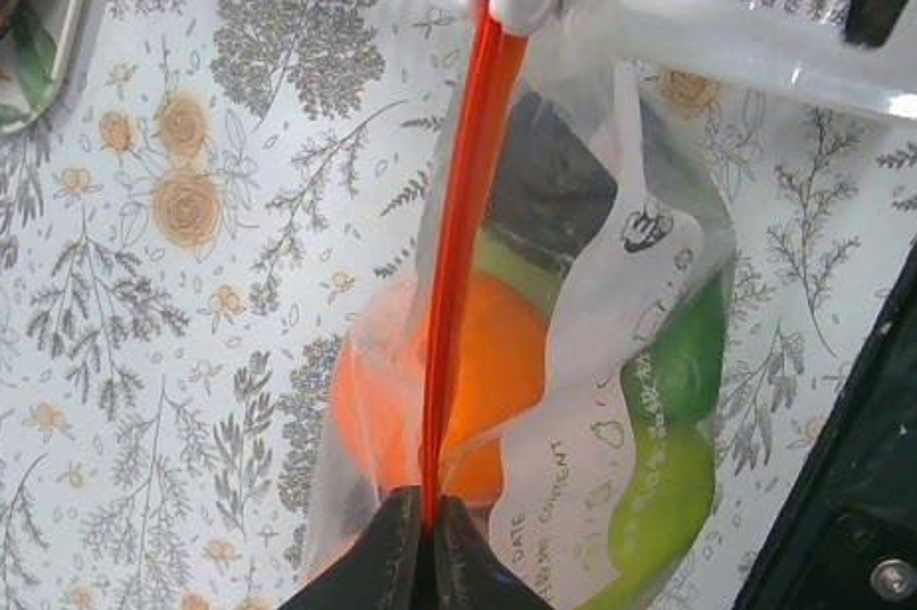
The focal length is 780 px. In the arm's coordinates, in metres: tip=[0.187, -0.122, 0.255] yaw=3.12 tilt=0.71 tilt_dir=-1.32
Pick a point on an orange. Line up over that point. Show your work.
Orange: pixel (474, 454)
Going straight down, the gripper lands at: (547, 355)
Offset right in the picture ≈ 0.007 m (as if seen from straight overhead; perspective puts the point's pixel left of the landing spot)
Offset up in the picture ≈ 0.008 m (as if seen from straight overhead; perspective puts the point's pixel below the landing spot)
Picture right, in the arm's axes = (cos(yaw), sin(yaw)) = (cos(3.12), sin(3.12)) = (-1.000, 0.022)
Picture up, in the arm's axes = (-sin(yaw), cos(yaw)) = (-0.022, -1.000)
Move = offset right * picture right + offset up * picture up = 0.007 * (-1.000, 0.022) + 0.008 * (-0.022, -1.000) = (-0.007, -0.008) m
Target = tip + move = (0.187, -0.122) + (-0.007, -0.008) = (0.180, -0.130) m
Length of the move = sqrt((-0.007)^2 + (-0.008)^2) = 0.011 m
Lined up already (within 0.02 m)? 0.011 < 0.02, so yes
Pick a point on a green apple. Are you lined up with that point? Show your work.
Green apple: pixel (668, 500)
Going straight down, the gripper lands at: (547, 355)
Offset right in the picture ≈ 0.050 m
Offset up in the picture ≈ -0.021 m
Picture right, in the arm's axes = (cos(yaw), sin(yaw)) = (cos(3.12), sin(3.12)) = (-1.000, 0.022)
Picture up, in the arm's axes = (-sin(yaw), cos(yaw)) = (-0.022, -1.000)
Move = offset right * picture right + offset up * picture up = 0.050 * (-1.000, 0.022) + (-0.021) * (-0.022, -1.000) = (-0.050, 0.022) m
Target = tip + move = (0.187, -0.122) + (-0.050, 0.022) = (0.137, -0.100) m
Length of the move = sqrt((-0.050)^2 + 0.022^2) = 0.055 m
Lined up (within 0.02 m)? 0.055 >= 0.02, so no
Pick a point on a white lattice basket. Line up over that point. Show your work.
White lattice basket: pixel (741, 8)
Going straight down, the gripper lands at: (547, 355)
Offset right in the picture ≈ 0.078 m
Offset up in the picture ≈ 0.152 m
Picture right, in the arm's axes = (cos(yaw), sin(yaw)) = (cos(3.12), sin(3.12)) = (-1.000, 0.022)
Picture up, in the arm's axes = (-sin(yaw), cos(yaw)) = (-0.022, -1.000)
Move = offset right * picture right + offset up * picture up = 0.078 * (-1.000, 0.022) + 0.152 * (-0.022, -1.000) = (-0.081, -0.150) m
Target = tip + move = (0.187, -0.122) + (-0.081, -0.150) = (0.106, -0.272) m
Length of the move = sqrt((-0.081)^2 + (-0.150)^2) = 0.170 m
Lined up already (within 0.02 m)? 0.170 >= 0.02, so no
